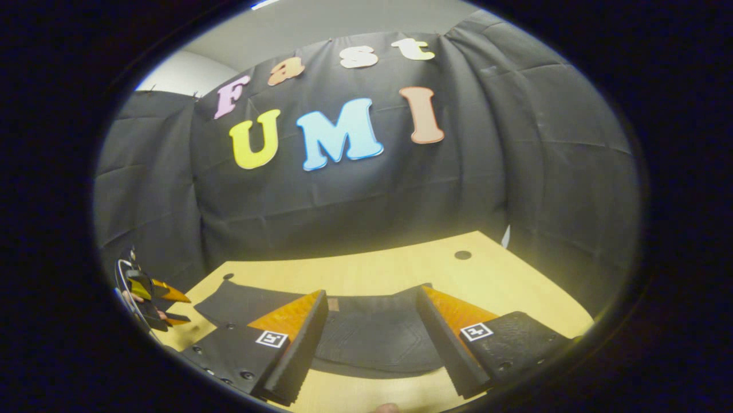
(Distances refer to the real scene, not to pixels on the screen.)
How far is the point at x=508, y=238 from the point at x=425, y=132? 26.9 inches
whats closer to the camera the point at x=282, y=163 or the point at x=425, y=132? The point at x=425, y=132
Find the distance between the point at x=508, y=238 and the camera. 27.9 inches
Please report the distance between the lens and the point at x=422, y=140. 27.5 inches
